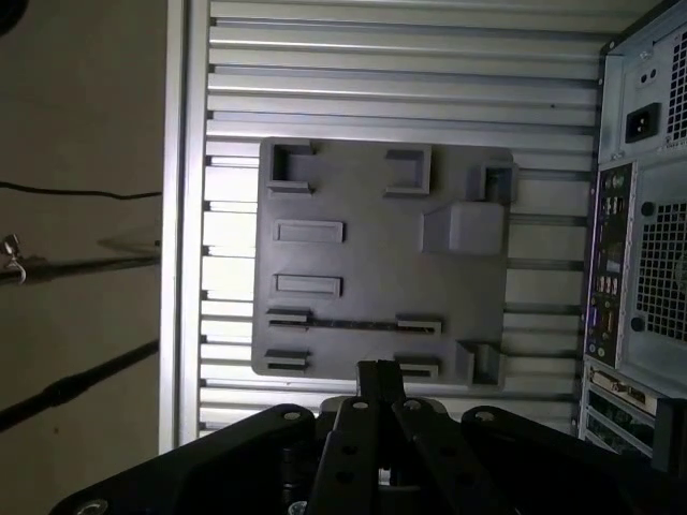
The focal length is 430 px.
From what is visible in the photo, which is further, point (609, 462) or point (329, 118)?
point (329, 118)

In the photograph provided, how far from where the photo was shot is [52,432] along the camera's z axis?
46.14 inches

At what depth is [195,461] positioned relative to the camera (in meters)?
0.090

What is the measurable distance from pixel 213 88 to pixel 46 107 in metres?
1.104

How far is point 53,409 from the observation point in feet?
3.836

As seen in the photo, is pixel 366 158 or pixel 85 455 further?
pixel 85 455

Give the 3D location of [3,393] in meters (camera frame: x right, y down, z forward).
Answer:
(-0.965, 0.372, 1.189)

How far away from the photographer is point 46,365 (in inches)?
46.59

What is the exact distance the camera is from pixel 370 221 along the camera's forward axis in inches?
14.23

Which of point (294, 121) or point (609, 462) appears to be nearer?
point (609, 462)

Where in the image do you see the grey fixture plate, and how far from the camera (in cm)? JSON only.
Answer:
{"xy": [377, 258], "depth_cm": 36.3}

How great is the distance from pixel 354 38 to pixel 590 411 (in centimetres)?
37.0

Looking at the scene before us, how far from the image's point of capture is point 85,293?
46.16 inches

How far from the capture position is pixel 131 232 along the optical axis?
1.165m

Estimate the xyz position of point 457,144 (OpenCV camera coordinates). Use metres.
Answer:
(0.098, -0.101, 0.364)

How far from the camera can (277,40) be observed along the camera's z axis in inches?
14.26

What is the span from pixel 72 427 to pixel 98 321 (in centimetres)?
30.5

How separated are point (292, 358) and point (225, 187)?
6.24 inches
